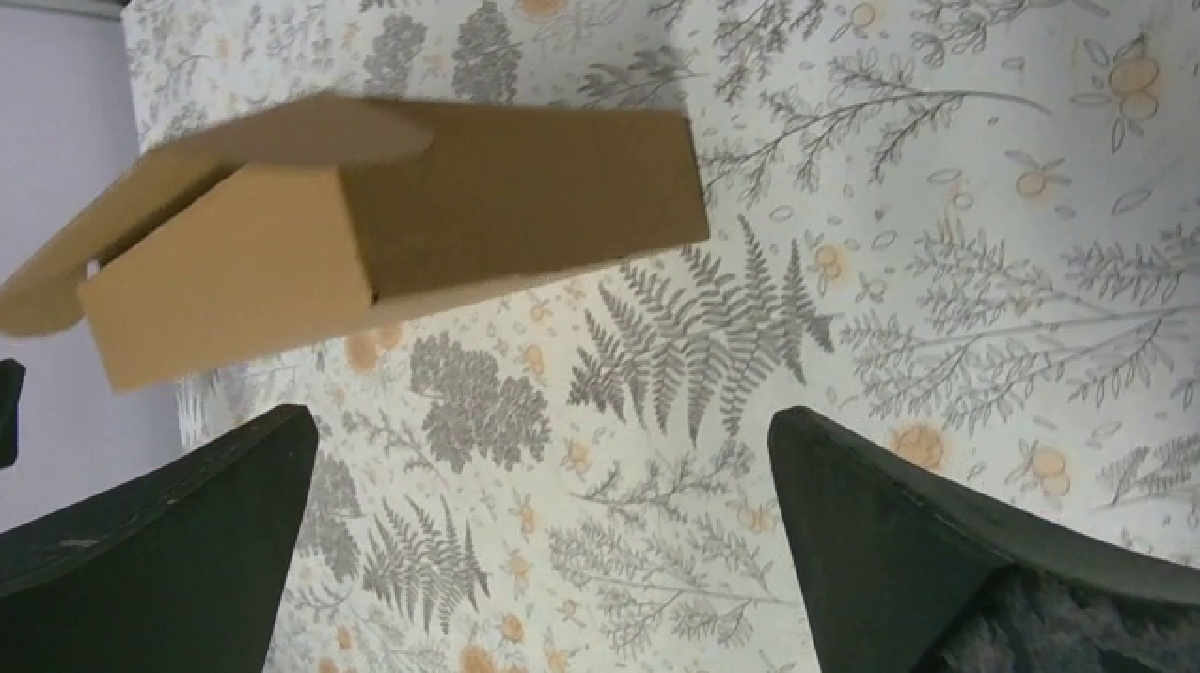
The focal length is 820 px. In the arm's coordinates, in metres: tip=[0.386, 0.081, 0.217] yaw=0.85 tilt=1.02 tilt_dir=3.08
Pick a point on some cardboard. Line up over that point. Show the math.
Cardboard: at (347, 213)
Spot straight below the gripper: (956, 314)
Gap right in the image ≈ -0.112 m
Gap up in the image ≈ 0.038 m
Image right, in the arm's axes = (cos(yaw), sin(yaw)) = (cos(0.85), sin(0.85)) = (0.660, 0.751)
Image up, in the arm's axes = (-sin(yaw), cos(yaw)) = (-0.751, 0.660)
Move = gap right × image right + gap up × image up = -0.112 × (0.660, 0.751) + 0.038 × (-0.751, 0.660) = (-0.102, -0.059) m
Target = tip + move = (0.386, 0.081) + (-0.102, -0.059) = (0.284, 0.022) m
Distance to move = √((-0.102)² + (-0.059)²) = 0.118 m
Lined up already (within 0.02 m)? 0.118 ≥ 0.02, so no
